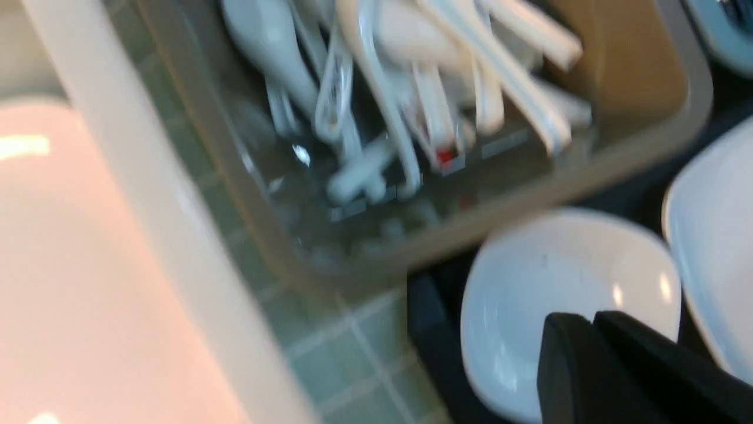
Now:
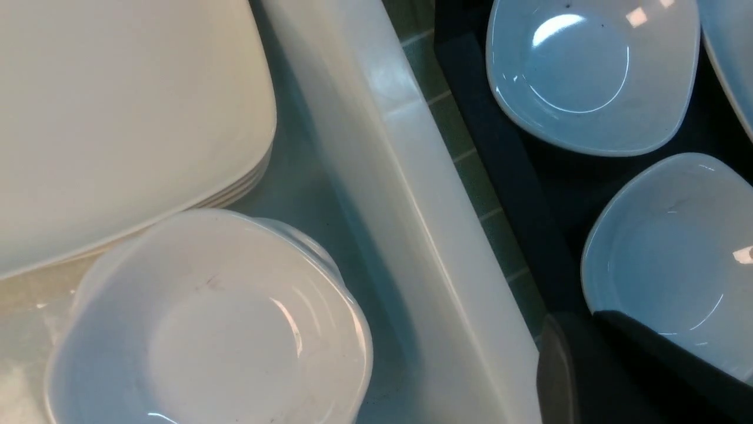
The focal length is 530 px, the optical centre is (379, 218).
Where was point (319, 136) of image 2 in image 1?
out of view
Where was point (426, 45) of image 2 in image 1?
[405, 310]
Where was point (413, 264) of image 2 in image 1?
out of view
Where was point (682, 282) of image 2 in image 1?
out of view
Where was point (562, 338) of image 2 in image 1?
on the gripper
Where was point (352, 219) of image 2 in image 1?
out of view
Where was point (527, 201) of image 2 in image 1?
out of view
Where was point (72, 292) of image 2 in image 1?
out of view
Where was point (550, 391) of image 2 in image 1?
on the gripper
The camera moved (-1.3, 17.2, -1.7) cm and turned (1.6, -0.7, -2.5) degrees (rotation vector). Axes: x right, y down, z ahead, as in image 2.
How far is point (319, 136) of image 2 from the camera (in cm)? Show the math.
Match in image 1: out of view, so can't triangulate
Estimated depth ~ 30.6 cm
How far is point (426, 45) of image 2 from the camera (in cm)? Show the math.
Match in image 1: (405, 310)
Lens distortion: small
With the camera's turn undone = (405, 310) rotated by (-1.6, 0.7, 2.5) degrees = (407, 327)
Parallax in y = 327 - 45 = 282 px
Pixels from centre = 327 - 218 = 109 px
Depth = (focal length * move down - pixels from centre * move ahead) / parallax = (530 * 17.2 - 109 * (-1.7)) / 282 = (9116 - (-185.3)) / 282 = 9301.3 / 282 = 33.0 cm
